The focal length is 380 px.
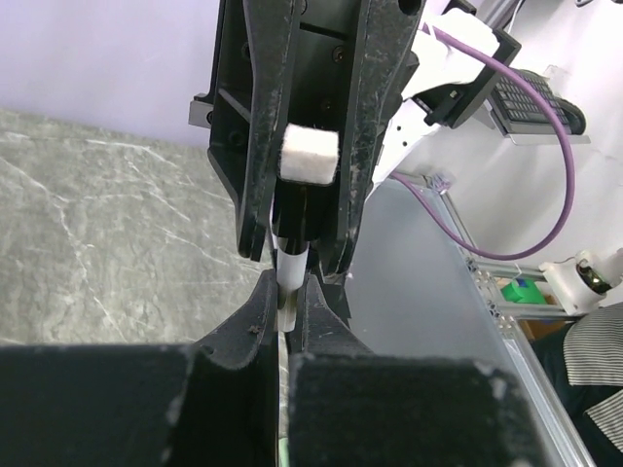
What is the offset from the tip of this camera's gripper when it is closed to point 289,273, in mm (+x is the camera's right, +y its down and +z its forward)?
(-1, -6, -27)

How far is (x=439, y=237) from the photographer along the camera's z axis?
3.106 feet

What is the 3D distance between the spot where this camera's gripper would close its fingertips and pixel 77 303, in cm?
45.1

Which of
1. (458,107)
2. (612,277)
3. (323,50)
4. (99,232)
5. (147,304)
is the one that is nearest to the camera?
(323,50)

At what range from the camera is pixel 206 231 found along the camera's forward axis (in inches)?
25.42

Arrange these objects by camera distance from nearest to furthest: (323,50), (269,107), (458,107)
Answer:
(269,107) < (323,50) < (458,107)

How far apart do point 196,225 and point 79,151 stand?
0.23 meters

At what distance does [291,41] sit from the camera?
93mm

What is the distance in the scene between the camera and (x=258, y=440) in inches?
2.64

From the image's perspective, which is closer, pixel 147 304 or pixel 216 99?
pixel 216 99

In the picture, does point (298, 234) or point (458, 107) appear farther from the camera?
point (458, 107)

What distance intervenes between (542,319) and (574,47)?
658 mm

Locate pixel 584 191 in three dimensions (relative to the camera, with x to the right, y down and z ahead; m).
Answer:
(1.001, -0.164, 1.376)

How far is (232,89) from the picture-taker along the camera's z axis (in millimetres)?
132

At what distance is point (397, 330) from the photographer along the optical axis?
69.6 cm

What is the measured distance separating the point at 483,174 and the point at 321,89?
1.23 metres

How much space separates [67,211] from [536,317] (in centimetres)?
98.2

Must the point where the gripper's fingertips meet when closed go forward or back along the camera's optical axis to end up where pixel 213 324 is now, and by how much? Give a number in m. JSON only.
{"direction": "forward", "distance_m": 0.400}

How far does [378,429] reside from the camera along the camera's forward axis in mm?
30

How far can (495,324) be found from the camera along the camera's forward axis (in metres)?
0.83

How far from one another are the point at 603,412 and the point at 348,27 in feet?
3.50

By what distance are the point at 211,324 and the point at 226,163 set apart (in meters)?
0.46

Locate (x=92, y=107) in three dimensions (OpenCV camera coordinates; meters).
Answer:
(-0.386, -0.229, 0.671)

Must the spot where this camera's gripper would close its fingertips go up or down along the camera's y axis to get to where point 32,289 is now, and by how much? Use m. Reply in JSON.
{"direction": "down", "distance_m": 0.049}

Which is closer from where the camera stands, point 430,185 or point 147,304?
point 147,304

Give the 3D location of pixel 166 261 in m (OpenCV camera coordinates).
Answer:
(-0.218, 0.038, 0.578)

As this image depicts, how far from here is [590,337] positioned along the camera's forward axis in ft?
2.85
